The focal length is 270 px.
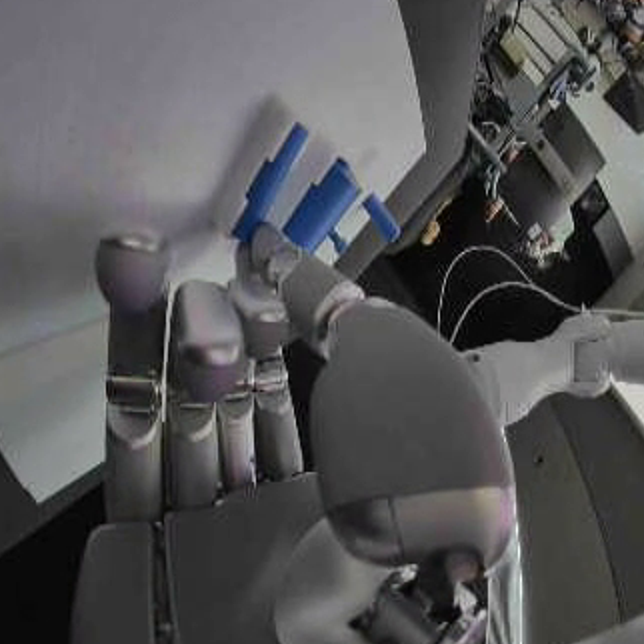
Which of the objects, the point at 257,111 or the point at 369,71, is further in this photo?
the point at 369,71

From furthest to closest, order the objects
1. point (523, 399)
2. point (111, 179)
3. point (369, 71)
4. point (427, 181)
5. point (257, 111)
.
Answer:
point (427, 181), point (523, 399), point (369, 71), point (257, 111), point (111, 179)

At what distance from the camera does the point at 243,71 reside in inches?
2.74

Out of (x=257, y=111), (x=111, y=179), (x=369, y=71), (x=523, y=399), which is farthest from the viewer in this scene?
(x=523, y=399)

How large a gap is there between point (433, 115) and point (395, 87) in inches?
5.09

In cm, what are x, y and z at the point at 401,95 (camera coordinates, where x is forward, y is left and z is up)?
(14.8, -5.3, 11.7)

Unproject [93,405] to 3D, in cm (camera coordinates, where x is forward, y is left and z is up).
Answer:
(13.9, 15.5, -4.6)

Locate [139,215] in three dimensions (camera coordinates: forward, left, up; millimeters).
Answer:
(80, 65, 31)

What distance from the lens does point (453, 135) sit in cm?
35.5

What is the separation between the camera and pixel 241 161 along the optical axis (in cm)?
10.2

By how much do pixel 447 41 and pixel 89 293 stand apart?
9.59 inches

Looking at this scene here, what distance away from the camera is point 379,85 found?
126 millimetres

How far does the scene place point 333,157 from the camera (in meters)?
0.151

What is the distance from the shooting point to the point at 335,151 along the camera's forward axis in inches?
5.83

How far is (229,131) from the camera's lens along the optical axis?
0.085m

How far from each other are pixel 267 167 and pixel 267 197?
10 millimetres

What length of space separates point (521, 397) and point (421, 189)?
1.151ft

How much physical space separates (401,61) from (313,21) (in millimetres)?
74

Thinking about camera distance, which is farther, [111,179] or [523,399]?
[523,399]

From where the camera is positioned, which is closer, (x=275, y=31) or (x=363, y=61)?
(x=275, y=31)

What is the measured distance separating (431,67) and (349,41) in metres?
0.115

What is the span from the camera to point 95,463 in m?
0.211

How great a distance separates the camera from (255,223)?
11.5cm
